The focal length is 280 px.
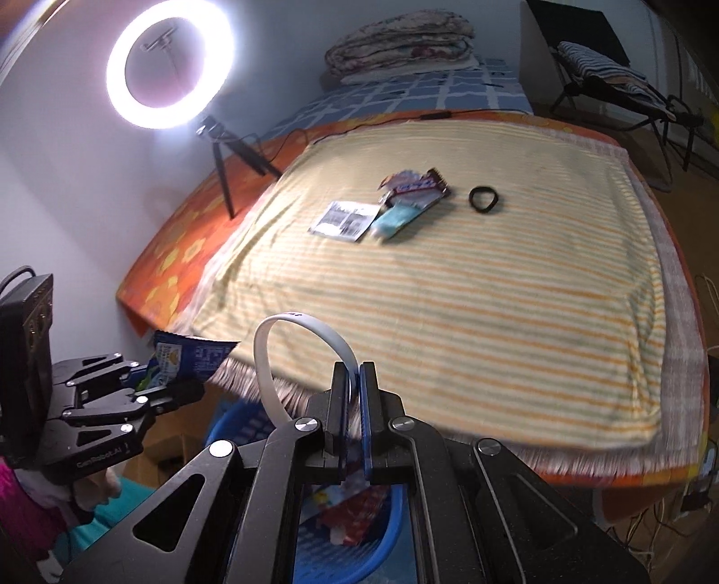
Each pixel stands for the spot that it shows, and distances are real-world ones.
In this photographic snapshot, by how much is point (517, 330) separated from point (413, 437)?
162 mm

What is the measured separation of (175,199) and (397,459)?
3.150 feet

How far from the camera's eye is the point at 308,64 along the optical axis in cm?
102.5

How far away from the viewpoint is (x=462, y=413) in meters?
0.17

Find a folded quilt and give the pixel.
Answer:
[400,41]

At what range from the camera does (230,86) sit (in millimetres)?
764

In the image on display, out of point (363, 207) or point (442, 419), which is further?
point (363, 207)

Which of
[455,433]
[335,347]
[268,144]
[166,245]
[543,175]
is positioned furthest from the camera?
[268,144]

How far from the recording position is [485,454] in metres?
0.06

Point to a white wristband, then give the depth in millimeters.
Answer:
(306, 355), 239 millimeters

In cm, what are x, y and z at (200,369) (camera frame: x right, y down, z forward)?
(-10.3, 4.8, 16.1)

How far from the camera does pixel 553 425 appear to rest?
141mm

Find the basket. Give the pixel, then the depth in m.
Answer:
(238, 422), 0.302 m

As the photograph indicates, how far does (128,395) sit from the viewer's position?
0.14m

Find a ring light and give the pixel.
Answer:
[170, 63]

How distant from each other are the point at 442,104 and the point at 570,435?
762 mm

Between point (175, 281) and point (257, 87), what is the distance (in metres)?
0.97

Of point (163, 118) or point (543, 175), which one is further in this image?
point (163, 118)

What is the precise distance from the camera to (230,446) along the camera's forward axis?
66 mm

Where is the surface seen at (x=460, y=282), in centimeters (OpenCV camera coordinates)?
(9.3, -1.4, 22.9)

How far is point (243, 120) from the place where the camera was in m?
0.87
